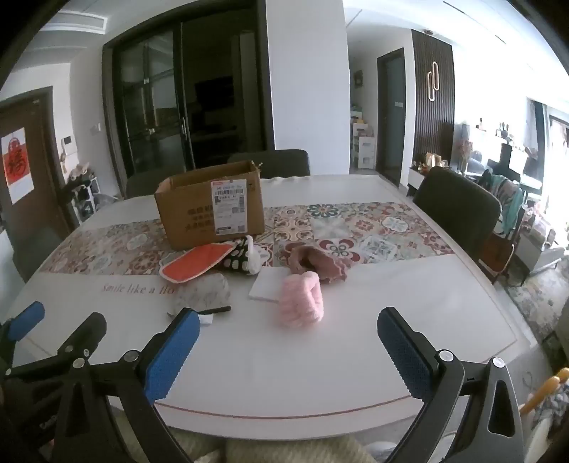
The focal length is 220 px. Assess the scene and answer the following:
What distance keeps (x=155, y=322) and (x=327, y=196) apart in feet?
2.013

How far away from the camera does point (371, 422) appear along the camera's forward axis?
0.177 m

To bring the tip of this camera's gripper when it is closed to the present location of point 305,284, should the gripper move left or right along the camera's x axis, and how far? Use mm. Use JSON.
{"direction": "right", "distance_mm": 23}

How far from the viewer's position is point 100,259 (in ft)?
1.561

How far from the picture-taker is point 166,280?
0.401 metres

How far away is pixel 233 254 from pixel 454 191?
0.671 m

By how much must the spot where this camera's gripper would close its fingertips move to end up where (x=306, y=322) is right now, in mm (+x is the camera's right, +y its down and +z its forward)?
(24, 68, 157)

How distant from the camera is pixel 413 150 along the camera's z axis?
7.471 feet

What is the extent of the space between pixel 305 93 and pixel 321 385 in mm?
1719

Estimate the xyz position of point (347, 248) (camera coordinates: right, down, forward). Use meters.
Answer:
(0.129, 0.007, 0.461)

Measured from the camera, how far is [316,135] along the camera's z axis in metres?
1.537

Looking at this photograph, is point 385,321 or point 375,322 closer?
point 385,321

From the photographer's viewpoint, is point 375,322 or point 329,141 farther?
point 329,141

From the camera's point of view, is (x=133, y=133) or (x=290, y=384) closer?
(x=290, y=384)

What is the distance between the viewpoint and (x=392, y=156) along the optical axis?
3067 millimetres

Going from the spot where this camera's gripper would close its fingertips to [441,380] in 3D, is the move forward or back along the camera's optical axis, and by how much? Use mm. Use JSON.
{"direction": "back", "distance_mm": 80}

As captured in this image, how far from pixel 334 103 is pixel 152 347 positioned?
1781 millimetres

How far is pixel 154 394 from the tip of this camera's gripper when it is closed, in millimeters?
91

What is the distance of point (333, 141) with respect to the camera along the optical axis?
1.572m

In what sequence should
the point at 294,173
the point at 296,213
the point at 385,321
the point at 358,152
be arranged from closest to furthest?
the point at 385,321
the point at 296,213
the point at 294,173
the point at 358,152

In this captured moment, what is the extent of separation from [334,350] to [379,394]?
0.292 feet

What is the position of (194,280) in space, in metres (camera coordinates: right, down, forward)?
(-0.162, 0.061, 0.354)

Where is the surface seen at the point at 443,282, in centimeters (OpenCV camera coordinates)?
(30.6, 7.2, 34.9)

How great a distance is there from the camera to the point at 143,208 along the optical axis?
0.758m

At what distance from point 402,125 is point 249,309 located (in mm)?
3277

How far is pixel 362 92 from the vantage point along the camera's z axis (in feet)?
10.198

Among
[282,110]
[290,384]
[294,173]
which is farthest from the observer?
[282,110]
